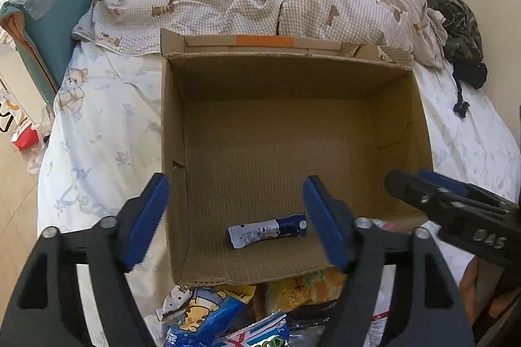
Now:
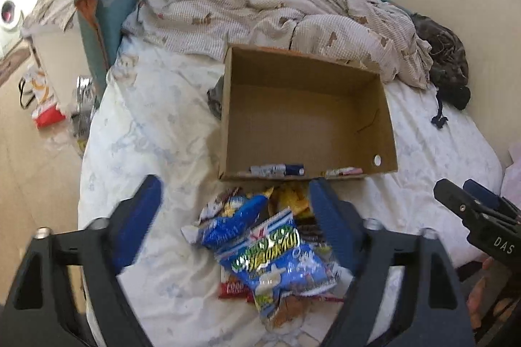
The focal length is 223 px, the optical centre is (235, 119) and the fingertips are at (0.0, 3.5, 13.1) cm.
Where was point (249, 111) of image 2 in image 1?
[216, 143]
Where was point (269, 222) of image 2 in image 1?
[252, 327]
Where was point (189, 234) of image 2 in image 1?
[154, 328]
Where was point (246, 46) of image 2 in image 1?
[204, 47]
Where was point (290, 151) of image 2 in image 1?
[285, 197]
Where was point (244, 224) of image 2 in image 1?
[214, 338]
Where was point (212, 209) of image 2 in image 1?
[176, 299]
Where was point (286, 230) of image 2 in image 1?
[273, 345]
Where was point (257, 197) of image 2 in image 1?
[231, 301]
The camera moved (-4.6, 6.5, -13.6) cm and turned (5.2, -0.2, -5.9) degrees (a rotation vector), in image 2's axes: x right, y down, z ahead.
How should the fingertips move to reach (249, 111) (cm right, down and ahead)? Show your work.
In image 1: (216, 143)
Lens distortion: small
With the camera's turn undone = (216, 143) rotated by (-5.2, 0.2, 5.9) degrees = (213, 162)
Parallax in y = 162 - 111 = 51 px
Pixels from centre = 162 - 119 = 43 px
Depth = (focal length · move down - pixels from centre · move ahead) / parallax = (223 · 6.5 - 43 · (-13.6)) / 51 = (1449.5 - (-584.8)) / 51 = 2034.3 / 51 = 39.9 cm
Right of the camera ≈ 2.6 cm
Down from the camera ≈ -1.6 cm
From the fingertips = (right, down, depth) - fingertips = (2.6, -1.6, 39.9) - (0.0, 3.5, 13.1) = (2.6, -5.1, 26.8) cm
Between the fingers? no
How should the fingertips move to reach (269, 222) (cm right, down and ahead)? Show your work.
In image 1: (252, 327)
Lens distortion: too large to triangulate
Depth by eye ≈ 24.5 cm
Right of the camera ≈ 4.1 cm
Down from the camera ≈ 12.3 cm
From the fingertips = (right, down, depth) - fingertips = (4.1, 12.3, 24.5) - (0.0, 3.5, 13.1) = (4.1, 8.8, 11.4) cm
Between the fingers? no
